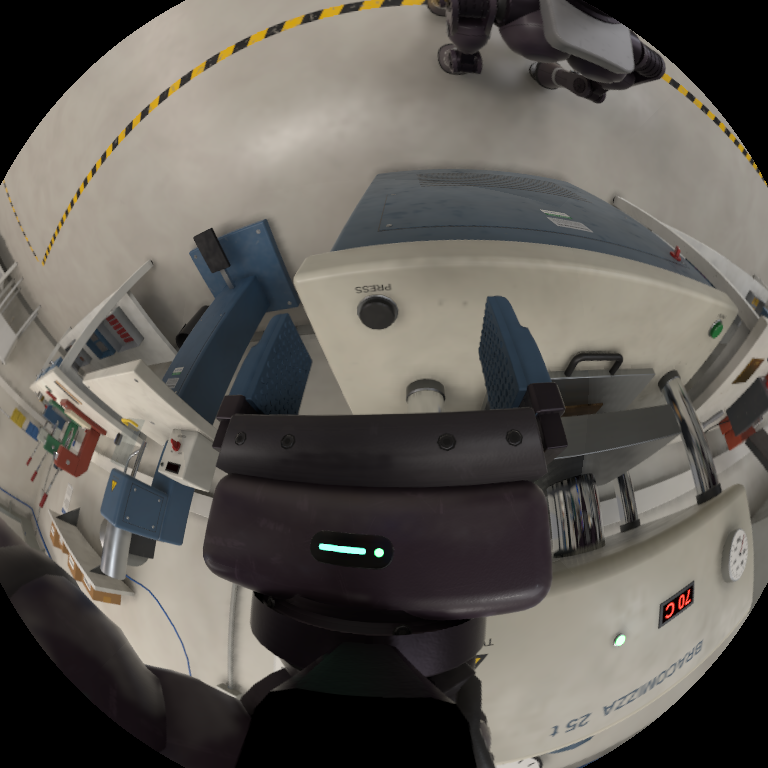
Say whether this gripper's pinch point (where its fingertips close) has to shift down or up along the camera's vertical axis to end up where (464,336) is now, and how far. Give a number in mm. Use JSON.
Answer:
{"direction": "up", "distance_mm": 33}

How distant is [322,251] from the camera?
3.486 ft

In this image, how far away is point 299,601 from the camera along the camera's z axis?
0.042 metres

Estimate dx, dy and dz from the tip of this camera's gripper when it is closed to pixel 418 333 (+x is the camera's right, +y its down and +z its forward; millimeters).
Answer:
(40, -35, 186)

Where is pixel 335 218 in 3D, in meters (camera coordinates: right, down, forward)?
(-0.204, -0.696, 0.931)

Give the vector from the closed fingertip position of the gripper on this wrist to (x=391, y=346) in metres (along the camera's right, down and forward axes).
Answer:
(0.008, -0.022, 0.207)

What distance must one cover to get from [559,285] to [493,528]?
0.291 metres

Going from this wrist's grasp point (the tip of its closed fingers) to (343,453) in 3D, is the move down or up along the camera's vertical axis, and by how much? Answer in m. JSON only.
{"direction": "down", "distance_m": 0.045}

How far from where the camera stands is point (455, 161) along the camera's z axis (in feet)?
2.291

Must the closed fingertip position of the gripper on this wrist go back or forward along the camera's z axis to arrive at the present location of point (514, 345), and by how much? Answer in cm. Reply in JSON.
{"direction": "back", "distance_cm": 4.2}

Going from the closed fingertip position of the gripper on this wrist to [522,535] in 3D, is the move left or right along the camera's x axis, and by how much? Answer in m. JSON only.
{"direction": "right", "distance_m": 0.028}

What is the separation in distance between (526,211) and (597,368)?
301 mm

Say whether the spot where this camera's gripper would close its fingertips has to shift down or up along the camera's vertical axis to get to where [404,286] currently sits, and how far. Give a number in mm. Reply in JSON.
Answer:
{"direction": "up", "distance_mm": 76}

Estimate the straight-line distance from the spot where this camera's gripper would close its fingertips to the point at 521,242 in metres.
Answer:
0.243

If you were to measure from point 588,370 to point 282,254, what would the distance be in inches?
49.14

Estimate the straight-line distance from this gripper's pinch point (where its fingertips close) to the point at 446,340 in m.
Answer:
0.209

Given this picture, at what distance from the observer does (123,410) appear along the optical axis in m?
0.588

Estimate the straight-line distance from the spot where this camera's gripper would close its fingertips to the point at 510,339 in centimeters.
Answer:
6.1

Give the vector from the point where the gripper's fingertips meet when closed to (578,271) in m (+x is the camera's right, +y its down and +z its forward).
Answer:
(0.214, -0.098, 0.085)

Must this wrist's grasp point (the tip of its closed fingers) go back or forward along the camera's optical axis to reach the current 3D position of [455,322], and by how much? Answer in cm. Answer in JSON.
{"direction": "forward", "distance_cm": 16.7}
